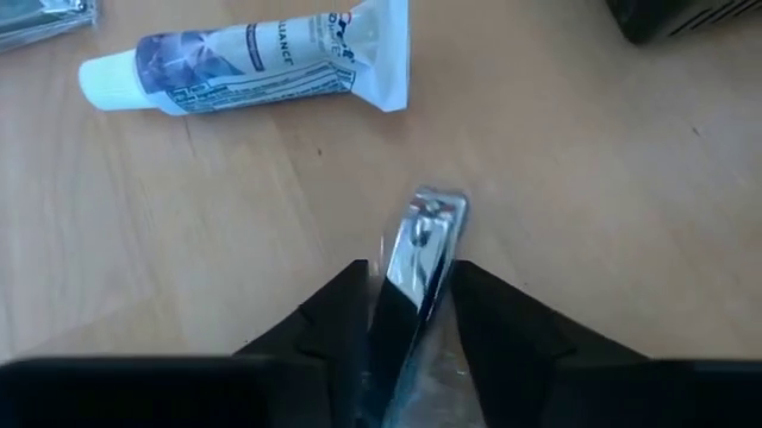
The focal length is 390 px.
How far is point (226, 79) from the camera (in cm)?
10.8
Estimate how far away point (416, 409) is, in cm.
10.1
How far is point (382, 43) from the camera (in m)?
0.106
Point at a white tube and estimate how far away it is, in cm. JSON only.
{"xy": [192, 71], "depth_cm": 10.6}
